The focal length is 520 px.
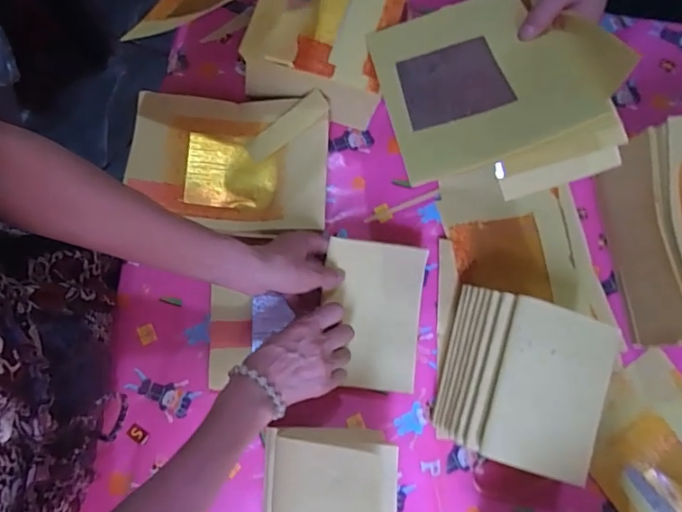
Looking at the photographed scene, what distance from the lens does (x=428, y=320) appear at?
62.5 cm

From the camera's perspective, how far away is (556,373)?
517 millimetres

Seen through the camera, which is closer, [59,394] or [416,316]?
[59,394]

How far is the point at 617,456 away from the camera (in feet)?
1.990

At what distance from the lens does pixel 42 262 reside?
17.87 inches

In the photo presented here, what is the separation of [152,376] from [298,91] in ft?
1.201

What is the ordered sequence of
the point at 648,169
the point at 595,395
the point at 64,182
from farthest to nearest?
the point at 648,169
the point at 595,395
the point at 64,182

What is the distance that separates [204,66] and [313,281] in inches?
13.01

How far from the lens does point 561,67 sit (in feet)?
1.492

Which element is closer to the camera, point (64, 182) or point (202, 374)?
point (64, 182)

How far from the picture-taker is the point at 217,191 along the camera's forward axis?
0.594 meters

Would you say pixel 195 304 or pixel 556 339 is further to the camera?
pixel 195 304

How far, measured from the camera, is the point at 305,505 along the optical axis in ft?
1.585

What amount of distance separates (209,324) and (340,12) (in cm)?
37.9

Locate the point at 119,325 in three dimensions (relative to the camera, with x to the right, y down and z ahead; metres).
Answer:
(-0.254, 0.080, 0.579)

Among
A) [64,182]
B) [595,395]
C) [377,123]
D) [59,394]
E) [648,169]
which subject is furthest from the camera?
[377,123]

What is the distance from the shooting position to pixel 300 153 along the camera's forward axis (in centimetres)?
60.3

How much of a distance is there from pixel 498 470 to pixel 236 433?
1.065ft

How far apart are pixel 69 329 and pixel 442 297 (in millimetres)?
404

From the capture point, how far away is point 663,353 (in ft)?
2.092

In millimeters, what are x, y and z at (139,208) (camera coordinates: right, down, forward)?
(-168, -39, 419)

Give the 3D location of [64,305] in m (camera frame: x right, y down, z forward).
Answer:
(-0.251, 0.044, 0.455)

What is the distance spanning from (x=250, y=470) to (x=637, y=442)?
43.5 cm
